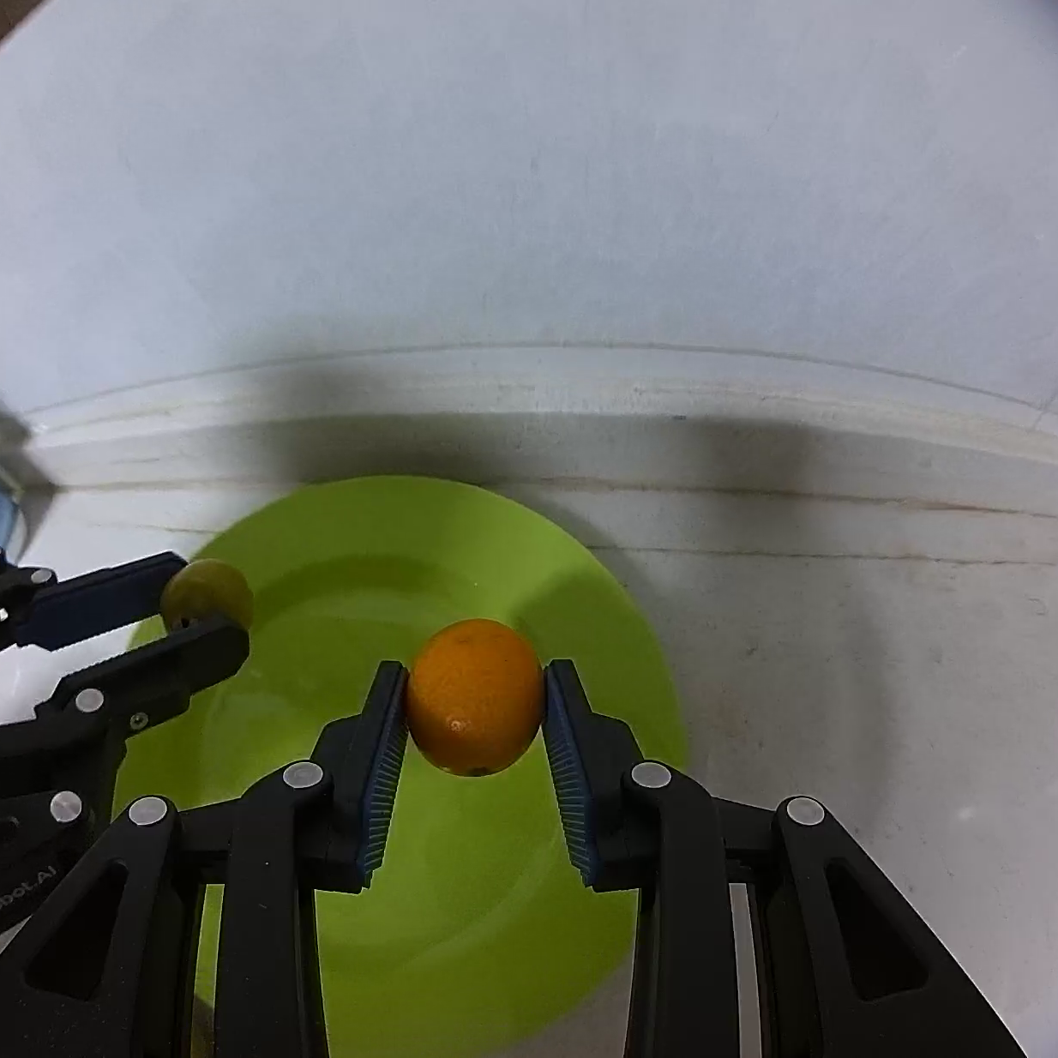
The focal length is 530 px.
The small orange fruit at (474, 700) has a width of 1 in.
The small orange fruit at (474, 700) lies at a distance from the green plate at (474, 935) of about 4 in.
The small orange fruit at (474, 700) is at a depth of 4 in.
